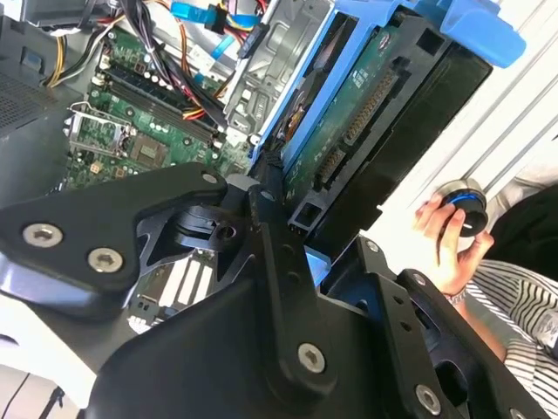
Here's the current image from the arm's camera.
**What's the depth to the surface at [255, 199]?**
Roughly 11.4 cm

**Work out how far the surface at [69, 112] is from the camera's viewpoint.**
Roughly 39.5 cm

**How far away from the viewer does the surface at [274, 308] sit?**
Roughly 7.0 cm

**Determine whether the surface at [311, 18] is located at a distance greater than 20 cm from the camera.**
Yep

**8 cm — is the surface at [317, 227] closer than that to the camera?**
Nope

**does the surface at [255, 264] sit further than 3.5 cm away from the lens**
Yep

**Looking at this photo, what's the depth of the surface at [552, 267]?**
Roughly 69.9 cm

